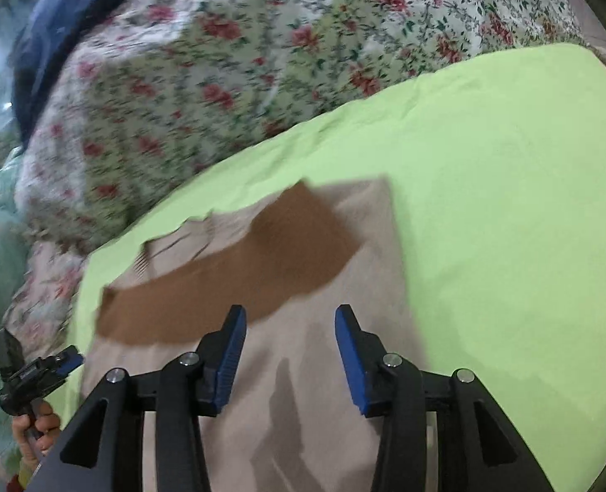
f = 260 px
The z-distance from the camera to point (338, 36) is 0.242 metres.
Between point (322, 440) and point (96, 100), the distance is 0.482 metres.
The depth of point (96, 100) is 0.248 metres.
In this photo, of point (196, 191) and point (436, 390), the one closer to the camera is point (436, 390).
Judging by eye, point (460, 335) is 0.123 metres from the camera.
The distance from the camera to point (300, 116) is 0.323 metres.
The distance from the camera to point (322, 440) is 0.120 metres.
